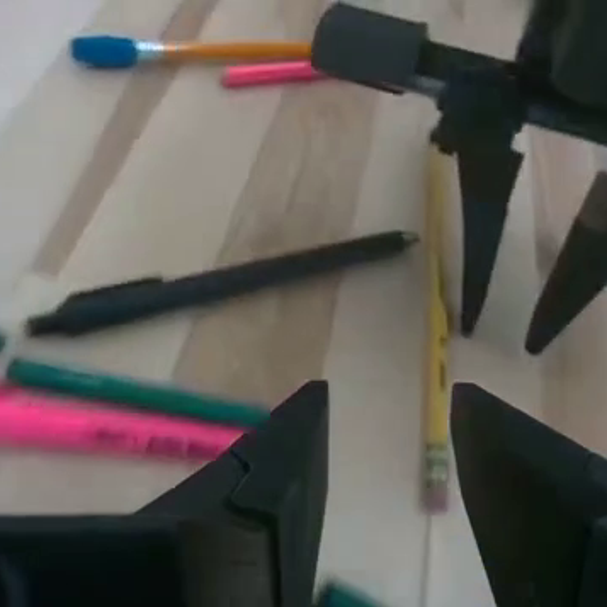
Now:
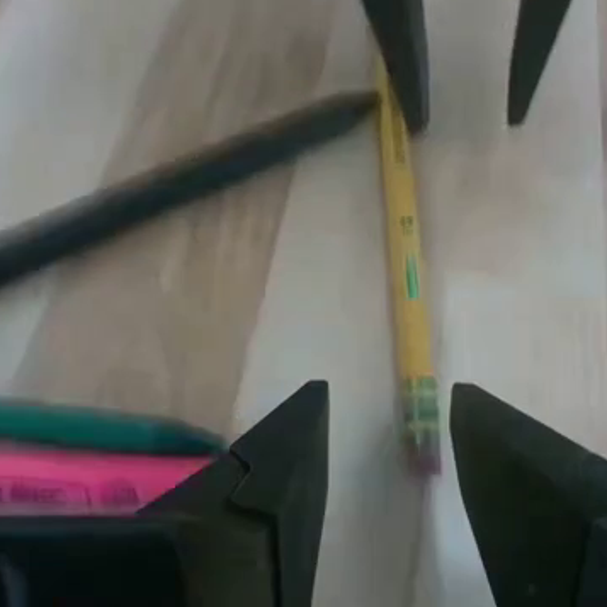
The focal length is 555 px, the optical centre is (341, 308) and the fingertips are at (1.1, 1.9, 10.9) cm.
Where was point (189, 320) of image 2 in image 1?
[281, 358]
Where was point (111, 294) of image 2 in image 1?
[230, 333]
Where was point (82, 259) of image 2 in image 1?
[210, 308]
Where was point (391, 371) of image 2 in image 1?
[420, 436]
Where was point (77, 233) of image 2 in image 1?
[209, 292]
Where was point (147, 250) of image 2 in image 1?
[251, 309]
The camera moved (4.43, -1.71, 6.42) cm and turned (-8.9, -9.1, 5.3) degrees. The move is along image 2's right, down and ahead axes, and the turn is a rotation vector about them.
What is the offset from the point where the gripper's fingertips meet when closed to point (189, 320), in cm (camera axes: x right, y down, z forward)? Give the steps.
In image 1: (281, 358)
Lens distortion: small
With the camera's turn undone = (281, 358) rotated by (8.9, 9.1, -5.3) degrees = (370, 273)
Parallax in x = 370 − 189 = 181 px
Pixels from centre = 370 − 341 = 29 px
Depth = (focal length × move right − pixels from centre × move ahead) / parallax = (555 × 4.43 − 29 × 6.42) / 181 = (2458.65 − 186.18) / 181 = 2272.47 / 181 = 12.6 cm
Right of the camera = (x − centre x) × depth / focal length = (189 − 341) × 12.6 / 555 = -3.5 cm
Down from the camera = (y − centre y) × depth / focal length = (320 − 308) × 12.6 / 555 = 0.3 cm
From the fingertips = (right, down, depth) − fingertips = (-3.5, 0.3, 12.6) − (1.1, 1.9, 10.9) = (-4.6, -1.6, 1.7) cm
Is that point where the fingertips would close? no
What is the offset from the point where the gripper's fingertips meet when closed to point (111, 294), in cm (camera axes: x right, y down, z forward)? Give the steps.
In image 1: (230, 333)
Lens distortion: small
With the camera's turn undone = (230, 333) rotated by (8.9, 9.1, -5.3) degrees = (318, 253)
Parallax in x = 318 − 111 = 207 px
Pixels from centre = 318 − 341 = -23 px
Depth = (focal length × move right − pixels from centre × move ahead) / parallax = (555 × 4.43 − (-23) × 6.42) / 207 = (2458.65 − (-147.66)) / 207 = 2606.31 / 207 = 12.6 cm
Right of the camera = (x − centre x) × depth / focal length = (111 − 341) × 12.6 / 555 = -5.2 cm
Down from the camera = (y − centre y) × depth / focal length = (294 − 308) × 12.6 / 555 = -0.3 cm
From the fingertips = (right, down, depth) − fingertips = (-5.2, -0.3, 12.6) − (1.1, 1.9, 10.9) = (-6.3, -2.2, 1.7) cm
Is that point where the fingertips would close? no
